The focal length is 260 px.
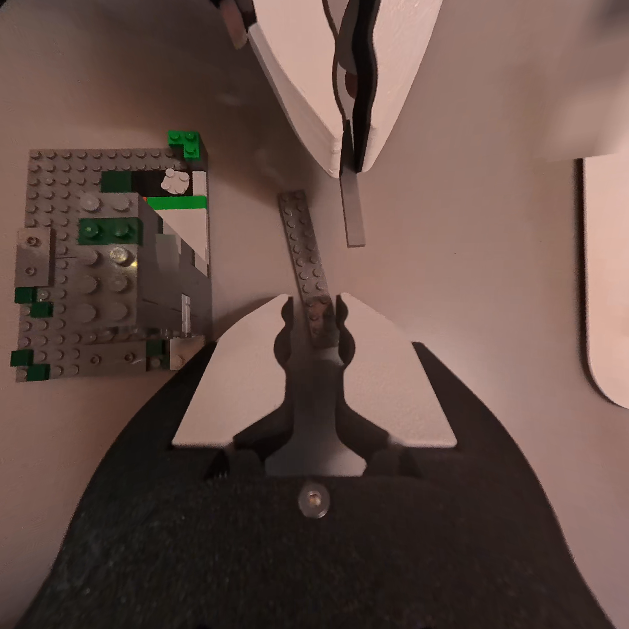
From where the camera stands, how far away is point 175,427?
66mm

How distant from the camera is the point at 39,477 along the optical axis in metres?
0.13

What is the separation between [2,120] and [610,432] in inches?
15.88

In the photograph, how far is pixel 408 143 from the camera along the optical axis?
173 millimetres

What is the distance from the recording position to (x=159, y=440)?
0.208ft

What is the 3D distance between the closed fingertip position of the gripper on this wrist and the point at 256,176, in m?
0.09

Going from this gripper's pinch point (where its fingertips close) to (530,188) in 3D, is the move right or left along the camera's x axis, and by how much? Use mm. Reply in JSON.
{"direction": "right", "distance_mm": 144}

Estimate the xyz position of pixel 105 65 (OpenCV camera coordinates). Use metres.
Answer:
(-0.128, -0.153, 0.162)

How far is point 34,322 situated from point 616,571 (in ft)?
1.14

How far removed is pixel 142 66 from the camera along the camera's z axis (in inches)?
6.46

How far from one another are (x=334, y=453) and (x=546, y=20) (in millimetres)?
336

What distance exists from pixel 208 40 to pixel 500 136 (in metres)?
0.20

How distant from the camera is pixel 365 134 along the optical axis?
0.345 ft

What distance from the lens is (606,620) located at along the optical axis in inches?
1.57

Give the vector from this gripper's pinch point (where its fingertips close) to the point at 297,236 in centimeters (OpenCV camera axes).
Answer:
(-1.0, -3.8, 1.1)

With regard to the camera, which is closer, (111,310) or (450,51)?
(111,310)

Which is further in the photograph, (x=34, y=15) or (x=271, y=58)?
(x=34, y=15)

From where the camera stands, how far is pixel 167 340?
0.14 metres

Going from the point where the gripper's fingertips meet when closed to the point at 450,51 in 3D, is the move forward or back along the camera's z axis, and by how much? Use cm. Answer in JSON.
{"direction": "forward", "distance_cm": 4.0}

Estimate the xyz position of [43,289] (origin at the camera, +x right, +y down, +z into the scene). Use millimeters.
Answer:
(-145, -13, 141)

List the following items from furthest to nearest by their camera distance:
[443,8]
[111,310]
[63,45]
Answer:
[443,8]
[63,45]
[111,310]

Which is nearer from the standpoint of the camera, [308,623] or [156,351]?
[308,623]

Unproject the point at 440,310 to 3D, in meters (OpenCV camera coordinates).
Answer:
(0.077, -0.002, 0.161)

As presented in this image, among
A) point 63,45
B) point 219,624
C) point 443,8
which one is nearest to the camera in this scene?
point 219,624

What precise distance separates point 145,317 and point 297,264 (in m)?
0.09

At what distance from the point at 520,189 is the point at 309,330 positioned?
0.555 ft

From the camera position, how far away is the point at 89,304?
0.243 feet
